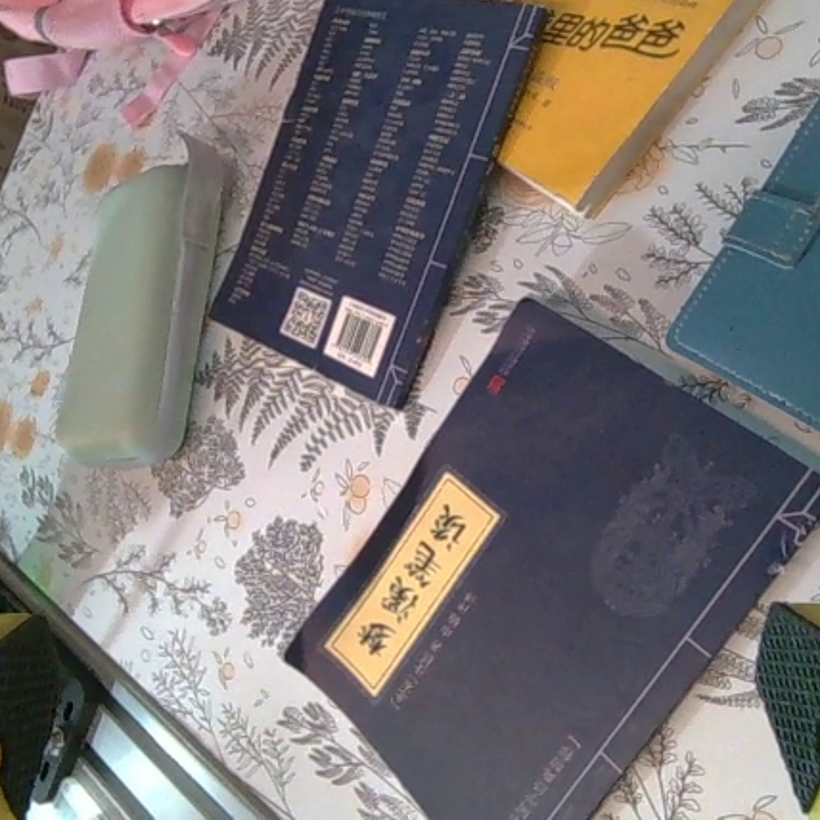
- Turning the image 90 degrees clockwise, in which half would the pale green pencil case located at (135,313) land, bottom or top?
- Top.
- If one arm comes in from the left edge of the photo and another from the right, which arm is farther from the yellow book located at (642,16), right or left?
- Left.
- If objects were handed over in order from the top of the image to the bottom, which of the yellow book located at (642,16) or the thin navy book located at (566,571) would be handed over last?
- The thin navy book.
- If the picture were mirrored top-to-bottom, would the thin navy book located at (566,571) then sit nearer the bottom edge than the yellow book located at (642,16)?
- No.
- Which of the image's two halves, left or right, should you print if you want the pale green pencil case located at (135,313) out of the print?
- Right.
